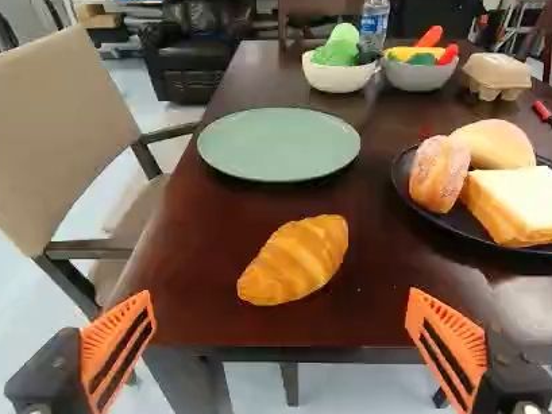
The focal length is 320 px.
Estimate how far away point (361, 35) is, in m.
0.787
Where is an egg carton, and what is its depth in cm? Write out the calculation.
Pixel: (497, 77)
Edges: (496, 54), (496, 99)
Size in pixels = 99 - 54 = 45 px
True size: about 9.6 cm
Depth = focal length * true size / size in pixels = 320 * 9.6 / 45 = 68.3 cm
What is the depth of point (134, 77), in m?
3.300
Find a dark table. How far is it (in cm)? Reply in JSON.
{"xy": [374, 281], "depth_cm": 31.6}
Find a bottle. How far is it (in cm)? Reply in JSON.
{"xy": [374, 16], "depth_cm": 75.8}
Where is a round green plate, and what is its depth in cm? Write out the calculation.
Pixel: (280, 144)
Edges: (196, 144), (359, 144)
Size in pixels = 359 - 196 = 163 px
True size: about 25.4 cm
Depth = focal length * true size / size in pixels = 320 * 25.4 / 163 = 49.9 cm
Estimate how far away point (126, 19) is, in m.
3.292
